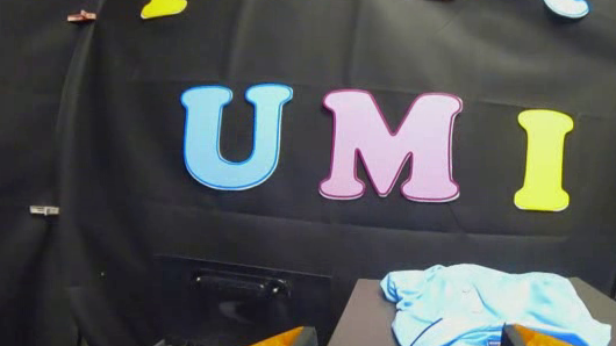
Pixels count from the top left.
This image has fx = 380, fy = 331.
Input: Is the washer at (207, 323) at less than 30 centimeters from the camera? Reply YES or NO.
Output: NO
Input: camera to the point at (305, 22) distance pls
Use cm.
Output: I'd estimate 96.7 centimeters.
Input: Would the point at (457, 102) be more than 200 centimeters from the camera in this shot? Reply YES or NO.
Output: NO
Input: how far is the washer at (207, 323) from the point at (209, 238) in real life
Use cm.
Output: approx 37.2 centimeters
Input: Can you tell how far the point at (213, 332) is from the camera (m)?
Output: That's 0.658 meters.
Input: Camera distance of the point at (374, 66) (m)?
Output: Its depth is about 0.931 meters.
